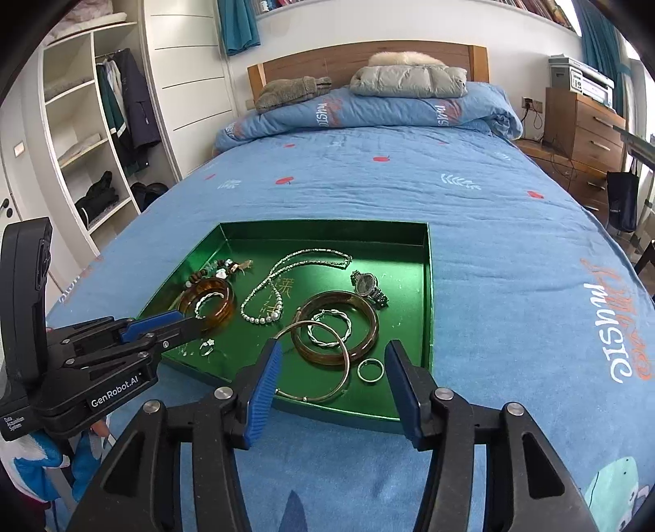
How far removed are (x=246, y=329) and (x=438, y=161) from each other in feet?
1.96

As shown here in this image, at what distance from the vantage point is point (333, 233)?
31.2 cm

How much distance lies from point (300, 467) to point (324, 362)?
8.6cm

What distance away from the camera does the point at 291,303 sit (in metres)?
0.25

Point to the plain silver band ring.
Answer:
(370,371)

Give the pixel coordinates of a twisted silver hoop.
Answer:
[329, 329]

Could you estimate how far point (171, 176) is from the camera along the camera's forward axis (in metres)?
1.23

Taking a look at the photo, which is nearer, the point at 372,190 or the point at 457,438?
the point at 457,438

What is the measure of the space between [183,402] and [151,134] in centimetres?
148.8

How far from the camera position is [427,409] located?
0.214 ft

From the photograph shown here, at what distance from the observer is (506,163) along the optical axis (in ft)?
1.80

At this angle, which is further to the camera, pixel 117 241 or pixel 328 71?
pixel 328 71

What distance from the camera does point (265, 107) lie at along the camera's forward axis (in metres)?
1.01

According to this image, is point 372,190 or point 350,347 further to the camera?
point 372,190

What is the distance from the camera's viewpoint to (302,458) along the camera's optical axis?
0.467ft

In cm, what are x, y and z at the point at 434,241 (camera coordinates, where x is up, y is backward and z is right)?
(4.8, -30.2, 12.9)

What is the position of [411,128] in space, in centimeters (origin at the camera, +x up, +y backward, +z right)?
(64.2, -90.1, 33.3)

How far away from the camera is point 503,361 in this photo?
0.17 m

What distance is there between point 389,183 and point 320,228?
8.95 inches
